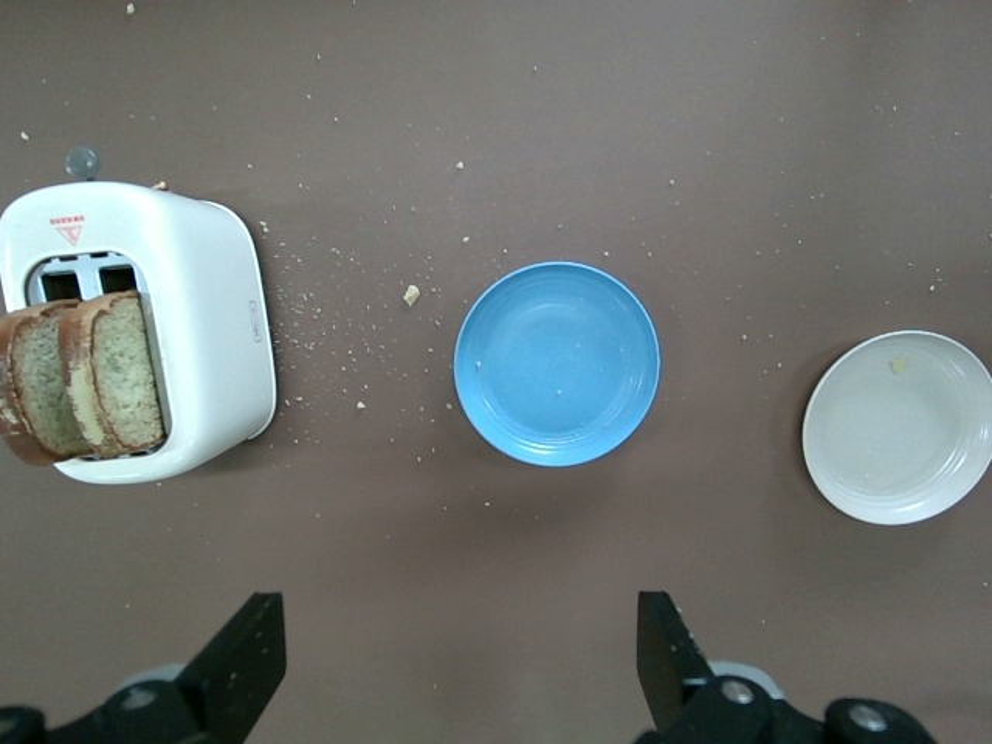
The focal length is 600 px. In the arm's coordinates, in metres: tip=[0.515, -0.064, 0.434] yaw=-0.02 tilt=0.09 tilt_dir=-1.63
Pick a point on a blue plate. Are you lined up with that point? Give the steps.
Blue plate: at (555, 349)
Spot straight below the gripper: (491, 364)
Error right in the picture ≈ 0.063 m
Error up in the picture ≈ 0.014 m
Picture right, in the arm's axes = (cos(yaw), sin(yaw)) = (cos(-0.02), sin(-0.02)) = (1.000, -0.020)
Picture up, in the arm's axes = (-sin(yaw), cos(yaw)) = (0.020, 1.000)
Move = error right × picture right + error up × picture up = 0.063 × (1.000, -0.020) + 0.014 × (0.020, 1.000) = (0.063, 0.013) m
Goal = tip + move = (0.515, -0.064) + (0.063, 0.013) = (0.578, -0.051) m
Length of the move = √(0.063² + 0.013²) = 0.064 m
Lined up (within 0.02 m)? 0.064 ≥ 0.02, so no
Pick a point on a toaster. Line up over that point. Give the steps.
Toaster: at (84, 241)
Spot straight below the gripper: (491, 364)
Error right in the picture ≈ -0.283 m
Error up in the picture ≈ 0.118 m
Picture right, in the arm's axes = (cos(yaw), sin(yaw)) = (cos(-0.02), sin(-0.02)) = (1.000, -0.020)
Picture up, in the arm's axes = (-sin(yaw), cos(yaw)) = (0.020, 1.000)
Move = error right × picture right + error up × picture up = -0.283 × (1.000, -0.020) + 0.118 × (0.020, 1.000) = (-0.281, 0.124) m
Goal = tip + move = (0.515, -0.064) + (-0.281, 0.124) = (0.234, 0.060) m
Length of the move = √((-0.281)² + 0.124²) = 0.307 m
Already lined up (within 0.02 m)? 0.307 ≥ 0.02, so no
